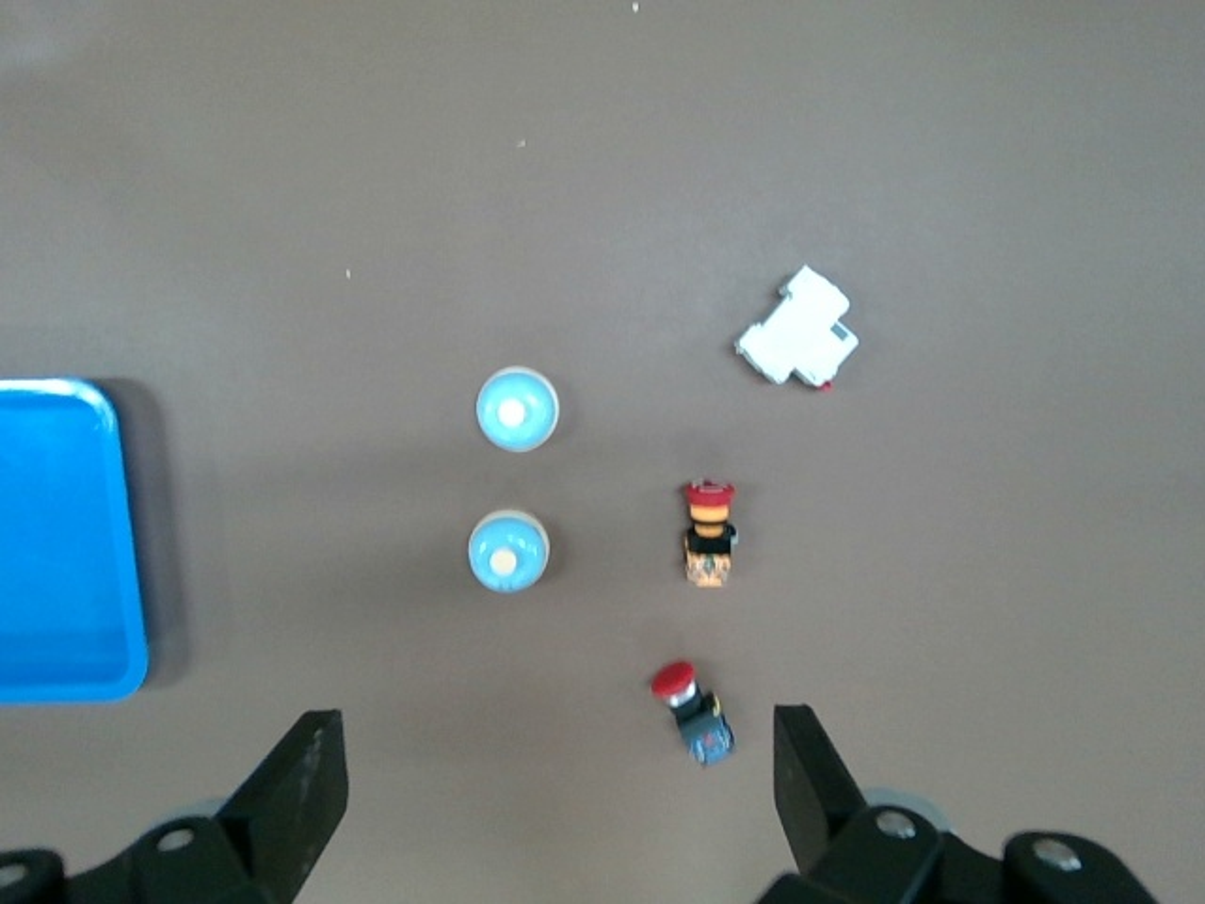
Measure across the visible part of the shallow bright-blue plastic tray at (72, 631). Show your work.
True span ≈ 26.6 cm
Edge pixels: (74, 381), (74, 701)
Span in pixels = 701 - 381 = 320 px
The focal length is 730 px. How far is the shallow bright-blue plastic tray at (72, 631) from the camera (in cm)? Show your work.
Depth = focal length × true span / span in pixels = 730 × 26.6 / 320 = 60.7 cm
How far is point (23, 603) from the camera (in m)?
0.611
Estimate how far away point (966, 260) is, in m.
0.549
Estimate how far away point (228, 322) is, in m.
0.576
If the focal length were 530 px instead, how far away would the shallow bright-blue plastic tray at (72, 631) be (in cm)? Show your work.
Depth = focal length × true span / span in pixels = 530 × 26.6 / 320 = 44.1 cm
